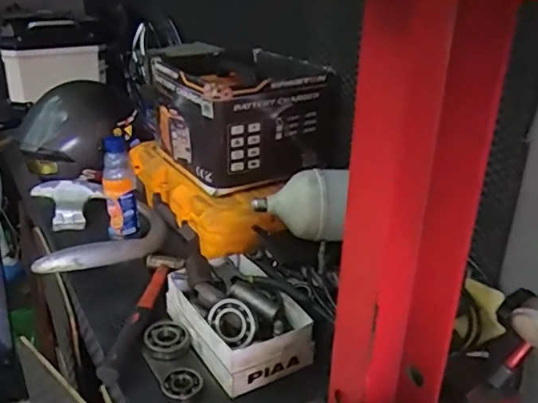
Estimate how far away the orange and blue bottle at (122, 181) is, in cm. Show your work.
Edge pixels: (116, 136), (123, 238)
True span ≈ 20.6 cm
Apparent span = sqrt((123 - 116)^2 + (238 - 136)^2) = 102 px
Focal length ≈ 530 px
Distance from the camera = focal length * true span / apparent span = 530 * 20.6 / 102 = 107.0 cm
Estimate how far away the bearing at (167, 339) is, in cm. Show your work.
Edge pixels: (143, 339), (190, 339)
True span ≈ 7.0 cm
Apparent span = 190 - 143 = 47 px
Distance from the camera = focal length * true span / apparent span = 530 * 7.0 / 47 = 78.9 cm
